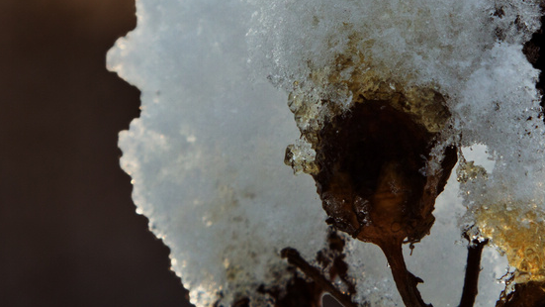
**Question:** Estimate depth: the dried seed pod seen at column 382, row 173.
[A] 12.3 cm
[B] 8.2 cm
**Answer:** [B] 8.2 cm

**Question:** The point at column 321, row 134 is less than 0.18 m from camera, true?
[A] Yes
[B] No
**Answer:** [A] Yes

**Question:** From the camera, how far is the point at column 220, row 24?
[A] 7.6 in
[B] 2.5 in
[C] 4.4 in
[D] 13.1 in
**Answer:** [C] 4.4 in

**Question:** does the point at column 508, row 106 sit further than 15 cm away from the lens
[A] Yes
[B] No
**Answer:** [B] No

